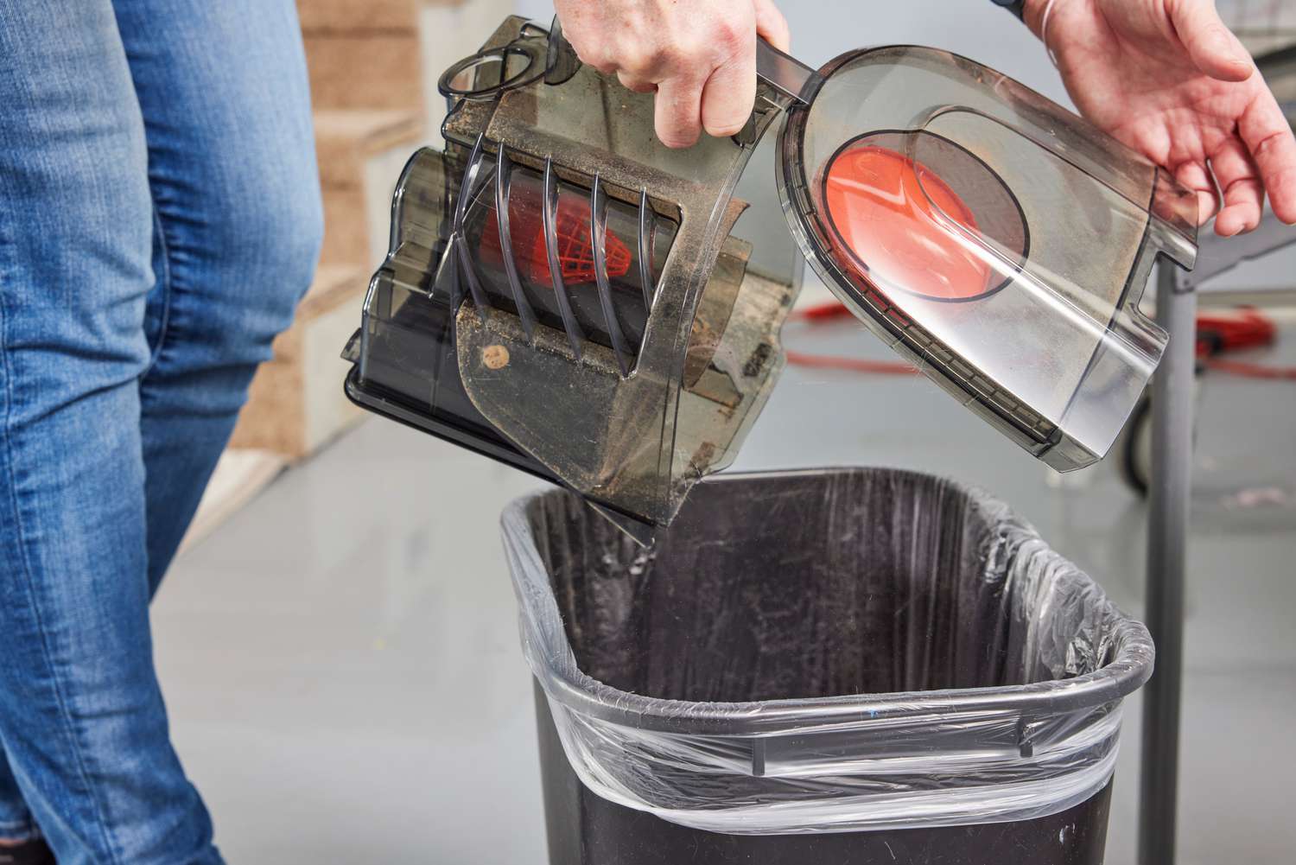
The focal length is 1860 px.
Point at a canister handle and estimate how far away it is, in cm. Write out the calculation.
Pixel: (765, 67)
Opposite edges: (547, 54), (822, 78)
Size in pixels = √((822 − 547)² + (78 − 54)²) = 276 px
Real size ≈ 15.8 cm
Depth = focal length × real size ÷ size in pixels = 1860 × 15.8 ÷ 276 = 106.5 cm
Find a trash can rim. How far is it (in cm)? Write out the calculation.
Pixel: (816, 709)
Opposite edges: (531, 658), (1143, 678)
Size in pixels = √((1143 − 531)² + (678 − 658)²) = 612 px
Real size ≈ 31.9 cm
Depth = focal length × real size ÷ size in pixels = 1860 × 31.9 ÷ 612 = 97.0 cm
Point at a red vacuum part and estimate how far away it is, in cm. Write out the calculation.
Pixel: (904, 225)
Opposite edges: (835, 157), (977, 295)
Size in pixels = √((977 − 835)² + (295 − 157)²) = 198 px
Real size ≈ 11.4 cm
Depth = focal length × real size ÷ size in pixels = 1860 × 11.4 ÷ 198 = 107.1 cm
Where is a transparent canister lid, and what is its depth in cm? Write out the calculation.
Pixel: (985, 238)
Opposite edges: (822, 78), (1140, 389)
Size in pixels = √((1140 − 822)² + (389 − 78)²) = 445 px
Real size ≈ 25.7 cm
Depth = focal length × real size ÷ size in pixels = 1860 × 25.7 ÷ 445 = 107.4 cm
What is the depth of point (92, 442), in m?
1.177
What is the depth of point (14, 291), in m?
1.125
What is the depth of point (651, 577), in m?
1.351
